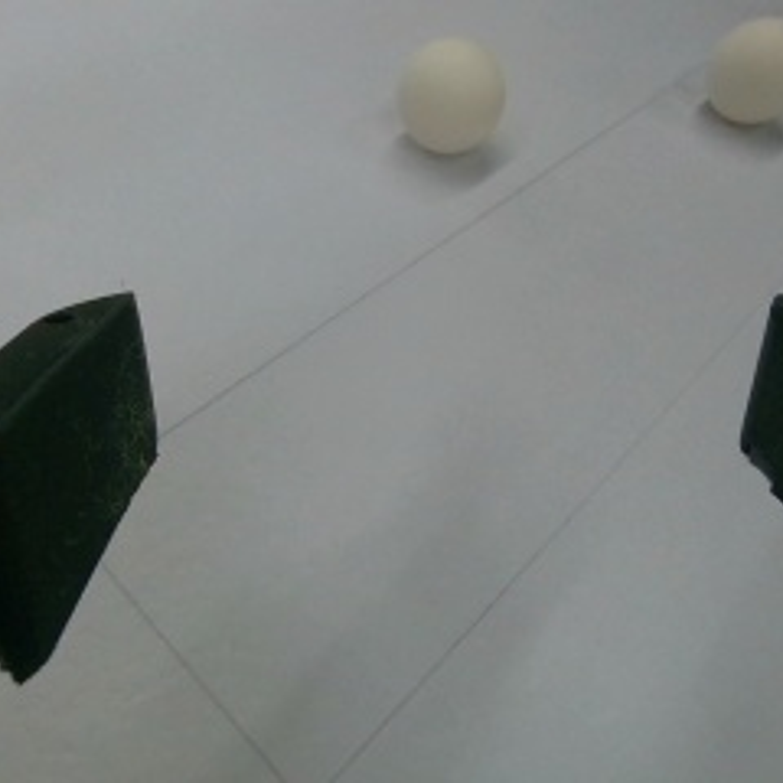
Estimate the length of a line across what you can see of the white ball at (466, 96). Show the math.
Actual size ≈ 3.7 cm
Opposite edges: (399, 96), (504, 96)
Apparent size = 504 - 399 = 105 px
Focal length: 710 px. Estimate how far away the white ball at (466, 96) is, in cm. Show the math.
Distance from the camera = focal length × actual size / apparent size = 710 × 3.7 / 105 = 25.0 cm
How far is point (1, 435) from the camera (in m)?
0.066
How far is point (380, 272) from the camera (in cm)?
23.2
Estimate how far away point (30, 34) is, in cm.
30.6
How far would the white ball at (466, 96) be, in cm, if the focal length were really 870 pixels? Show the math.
Distance from the camera = focal length × actual size / apparent size = 870 × 3.7 / 105 = 30.7 cm
